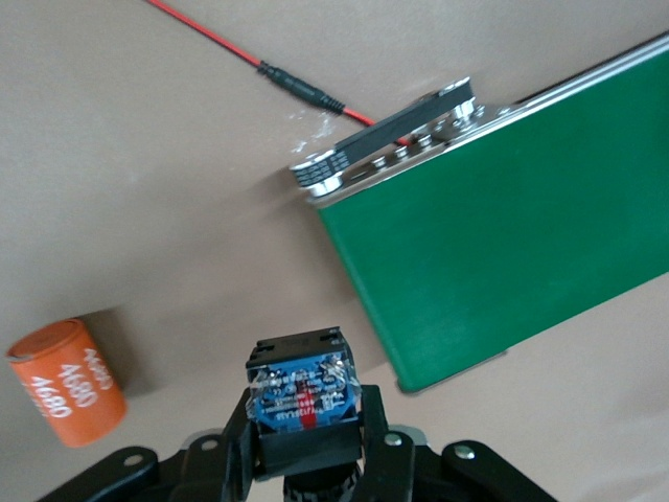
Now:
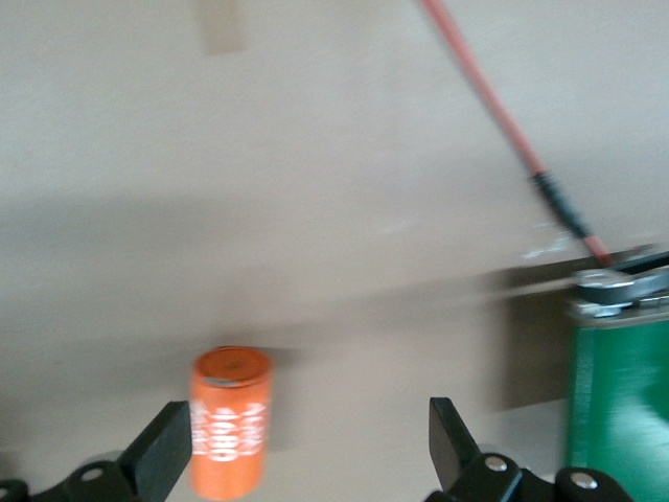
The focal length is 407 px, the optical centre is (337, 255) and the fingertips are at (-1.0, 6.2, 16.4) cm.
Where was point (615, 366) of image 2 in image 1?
[365, 233]
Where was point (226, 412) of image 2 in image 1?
[38, 380]
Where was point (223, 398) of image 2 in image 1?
[30, 370]
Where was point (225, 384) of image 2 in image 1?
[25, 358]
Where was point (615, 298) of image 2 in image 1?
[322, 173]
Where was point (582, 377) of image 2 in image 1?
[343, 253]
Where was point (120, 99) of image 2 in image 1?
out of view
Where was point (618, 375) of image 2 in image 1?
[375, 240]
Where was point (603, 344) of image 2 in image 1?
[342, 217]
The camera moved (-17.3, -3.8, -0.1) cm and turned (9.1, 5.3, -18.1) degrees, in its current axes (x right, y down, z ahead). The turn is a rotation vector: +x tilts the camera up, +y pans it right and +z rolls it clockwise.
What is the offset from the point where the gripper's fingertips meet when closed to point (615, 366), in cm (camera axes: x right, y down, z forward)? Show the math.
Same point in image 1: (365, 233)
Lens distortion: small
Corrected for the turn = (365, 233) rotated by (-9.1, -5.3, 18.1) degrees = (323, 301)
Parallax in x = 323 - 615 = -292 px
Pixels from centre = 323 - 337 = -14 px
Depth = (focal length * move right - pixels from centre * move ahead) / parallax = (407 * (-17.3) - (-14) * (-0.1)) / (-292) = (-7041.1 - 1.4) / (-292) = -7042.5 / (-292) = 24.1 cm
Right of the camera: about 16.7 cm
Down from the camera: about 6.7 cm
Offset = (right, down, depth) - fingertips = (16.7, 6.7, 24.1) - (-1.0, 6.2, 16.4) = (17.7, 0.5, 7.7) cm
Would the fingertips close on that exact spot? no
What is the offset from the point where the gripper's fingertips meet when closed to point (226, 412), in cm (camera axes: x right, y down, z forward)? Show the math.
Same point in image 1: (38, 380)
Lens distortion: small
Corrected for the turn = (38, 380) rotated by (-9.1, -5.3, 18.1) degrees = (-79, 346)
Parallax in x = -79 - 226 = -305 px
Pixels from centre = -79 - 337 = -416 px
Depth = (focal length * move right - pixels from centre * move ahead) / parallax = (407 * (-17.3) - (-416) * (-0.1)) / (-305) = (-7041.1 - 41.6) / (-305) = -7082.7 / (-305) = 23.2 cm
Right of the camera = (x - centre x) * depth / focal length = (226 - 337) * 23.2 / 407 = -6.3 cm
Down from the camera = (y - centre y) * depth / focal length = (412 - 255) * 23.2 / 407 = 8.9 cm
Offset = (right, down, depth) - fingertips = (-6.3, 8.9, 23.2) - (-1.0, 6.2, 16.4) = (-5.3, 2.7, 6.8) cm
Would the fingertips close on that exact spot? no
